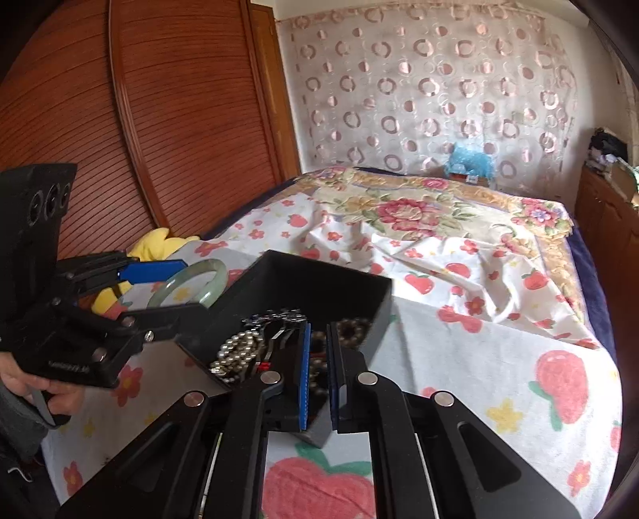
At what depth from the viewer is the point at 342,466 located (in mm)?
126

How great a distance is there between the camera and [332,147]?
1.987 meters

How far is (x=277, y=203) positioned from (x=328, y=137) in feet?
4.280

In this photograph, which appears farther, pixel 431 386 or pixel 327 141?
pixel 327 141

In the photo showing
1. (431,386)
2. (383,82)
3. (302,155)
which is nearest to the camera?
(431,386)

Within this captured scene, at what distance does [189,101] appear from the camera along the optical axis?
2.323 feet

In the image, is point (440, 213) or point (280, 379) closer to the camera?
point (280, 379)

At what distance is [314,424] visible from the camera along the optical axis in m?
0.108

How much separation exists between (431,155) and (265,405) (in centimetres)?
200.3

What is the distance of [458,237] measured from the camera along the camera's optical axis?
74.5 cm

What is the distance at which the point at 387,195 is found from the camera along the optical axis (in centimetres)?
108.6

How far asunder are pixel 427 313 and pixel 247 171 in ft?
3.657

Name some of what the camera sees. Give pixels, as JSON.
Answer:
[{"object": "bangle", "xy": [212, 285]}]

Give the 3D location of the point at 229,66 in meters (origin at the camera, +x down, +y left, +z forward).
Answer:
(-0.927, 0.407, 0.781)

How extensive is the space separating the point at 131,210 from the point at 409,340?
37.18 inches

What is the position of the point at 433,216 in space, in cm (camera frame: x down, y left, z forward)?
(-20.5, -45.3, 87.7)

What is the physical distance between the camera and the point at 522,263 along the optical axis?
1.702ft

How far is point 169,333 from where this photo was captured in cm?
11.1
